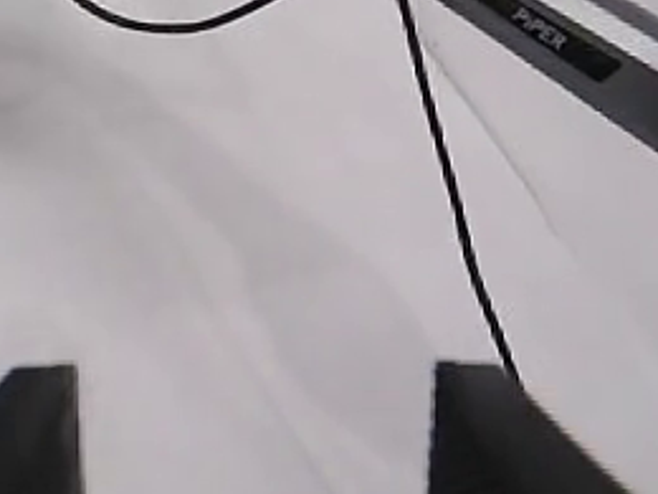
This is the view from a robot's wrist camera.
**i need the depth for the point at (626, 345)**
approximately 961 mm

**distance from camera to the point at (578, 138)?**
approximately 974 mm

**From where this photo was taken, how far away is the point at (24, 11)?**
approximately 738 mm

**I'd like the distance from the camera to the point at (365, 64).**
approximately 971 mm

